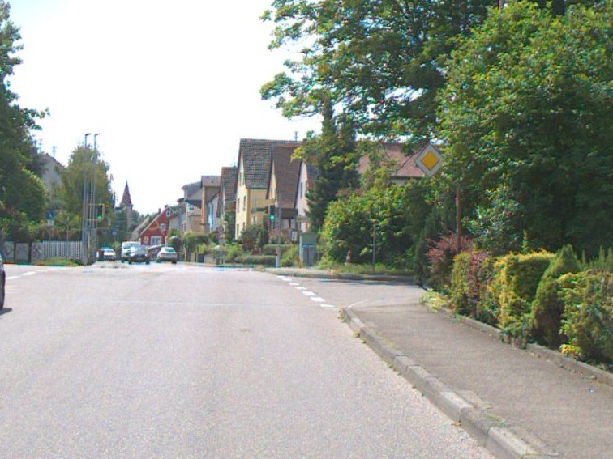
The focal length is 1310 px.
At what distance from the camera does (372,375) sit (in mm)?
13237

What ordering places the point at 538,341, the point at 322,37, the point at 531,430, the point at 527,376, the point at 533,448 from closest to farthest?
the point at 533,448, the point at 531,430, the point at 527,376, the point at 538,341, the point at 322,37

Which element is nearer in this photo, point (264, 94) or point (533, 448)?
point (533, 448)

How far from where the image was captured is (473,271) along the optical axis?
18472mm

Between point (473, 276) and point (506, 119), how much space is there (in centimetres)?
230

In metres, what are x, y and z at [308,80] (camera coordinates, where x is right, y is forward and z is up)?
(0.06, 43.66, 4.76)

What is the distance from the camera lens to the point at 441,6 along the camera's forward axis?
4191 centimetres

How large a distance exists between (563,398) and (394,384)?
2366 mm

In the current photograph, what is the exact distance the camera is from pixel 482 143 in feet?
61.2

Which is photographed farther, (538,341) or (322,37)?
(322,37)

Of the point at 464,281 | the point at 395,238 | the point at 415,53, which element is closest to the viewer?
the point at 464,281

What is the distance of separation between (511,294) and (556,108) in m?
2.89

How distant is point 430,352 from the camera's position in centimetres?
1427

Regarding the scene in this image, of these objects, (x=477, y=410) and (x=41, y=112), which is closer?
(x=477, y=410)

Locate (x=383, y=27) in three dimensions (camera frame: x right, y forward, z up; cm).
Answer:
(253, 4282, 628)

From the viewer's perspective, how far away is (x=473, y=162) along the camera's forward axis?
1898cm

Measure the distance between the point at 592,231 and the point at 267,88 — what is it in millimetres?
27539

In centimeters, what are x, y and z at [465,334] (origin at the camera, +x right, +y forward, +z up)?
(197, 1631, -124)

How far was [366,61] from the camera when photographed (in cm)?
4112

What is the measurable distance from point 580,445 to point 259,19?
117 feet

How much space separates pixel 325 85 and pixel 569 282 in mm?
34131

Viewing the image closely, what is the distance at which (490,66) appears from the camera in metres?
19.2

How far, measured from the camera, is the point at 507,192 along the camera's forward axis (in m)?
17.0
